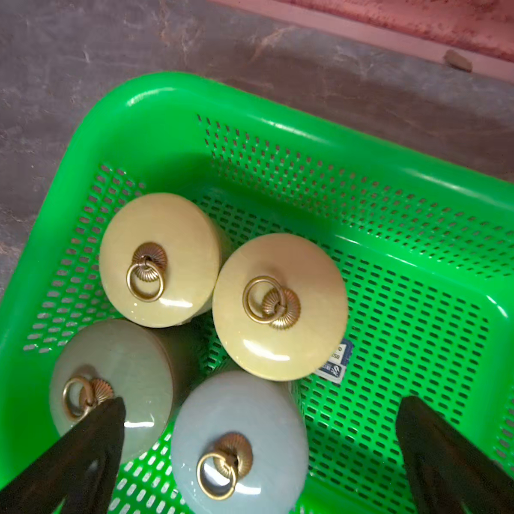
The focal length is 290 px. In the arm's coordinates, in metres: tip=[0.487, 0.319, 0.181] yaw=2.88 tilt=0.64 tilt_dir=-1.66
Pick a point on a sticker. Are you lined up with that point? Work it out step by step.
Sticker: at (333, 372)
Where the gripper would land, going straight down: (272, 369)
Error right in the picture: about 0.046 m
Error up in the picture: about -0.018 m
Picture right, in the arm's axes = (cos(yaw), sin(yaw)) = (cos(2.88), sin(2.88)) = (-0.966, 0.259)
Picture up, in the arm's axes = (-sin(yaw), cos(yaw)) = (-0.259, -0.966)
Move = error right * picture right + error up * picture up = 0.046 * (-0.966, 0.259) + (-0.018) * (-0.259, -0.966) = (-0.040, 0.029) m
Target = tip + move = (0.487, 0.319) + (-0.040, 0.029) = (0.447, 0.348) m
Length of the move = sqrt((-0.040)^2 + 0.029^2) = 0.049 m
Lined up (within 0.02 m)? 0.049 >= 0.02, so no
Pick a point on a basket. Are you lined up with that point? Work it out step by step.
Basket: at (510, 295)
Where the gripper would land, going straight down: (272, 369)
Error right in the picture: about 0.178 m
Error up in the picture: about 0.042 m
Picture right, in the arm's axes = (cos(yaw), sin(yaw)) = (cos(2.88), sin(2.88)) = (-0.966, 0.259)
Picture up, in the arm's axes = (-sin(yaw), cos(yaw)) = (-0.259, -0.966)
Move = error right * picture right + error up * picture up = 0.178 * (-0.966, 0.259) + 0.042 * (-0.259, -0.966) = (-0.183, 0.006) m
Target = tip + move = (0.487, 0.319) + (-0.183, 0.006) = (0.304, 0.325) m
Length of the move = sqrt((-0.183)^2 + 0.006^2) = 0.183 m
Lined up (within 0.02 m)? 0.183 >= 0.02, so no
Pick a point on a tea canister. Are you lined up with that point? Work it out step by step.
Tea canister: at (165, 249)
Where the gripper would land, going straight down: (272, 369)
Error right in the picture: about -0.065 m
Error up in the picture: about 0.065 m
Picture right, in the arm's axes = (cos(yaw), sin(yaw)) = (cos(2.88), sin(2.88)) = (-0.966, 0.259)
Picture up, in the arm's axes = (-sin(yaw), cos(yaw)) = (-0.259, -0.966)
Move = error right * picture right + error up * picture up = -0.065 * (-0.966, 0.259) + 0.065 * (-0.259, -0.966) = (0.046, -0.080) m
Target = tip + move = (0.487, 0.319) + (0.046, -0.080) = (0.533, 0.239) m
Length of the move = sqrt(0.046^2 + (-0.080)^2) = 0.092 m
Lined up (within 0.02 m)? 0.092 >= 0.02, so no
